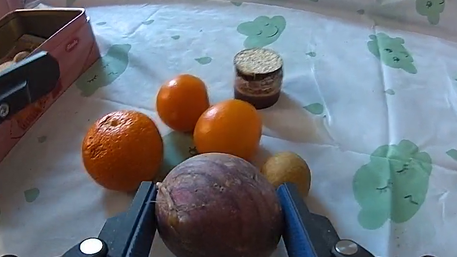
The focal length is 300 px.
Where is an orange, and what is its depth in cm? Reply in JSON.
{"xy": [121, 146], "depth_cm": 14.2}
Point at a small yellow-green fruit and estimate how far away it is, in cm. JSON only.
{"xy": [281, 168], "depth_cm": 13.0}
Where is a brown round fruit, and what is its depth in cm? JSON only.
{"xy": [219, 214], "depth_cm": 8.9}
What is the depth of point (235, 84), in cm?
19.6
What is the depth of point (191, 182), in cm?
9.6
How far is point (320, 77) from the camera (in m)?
0.21
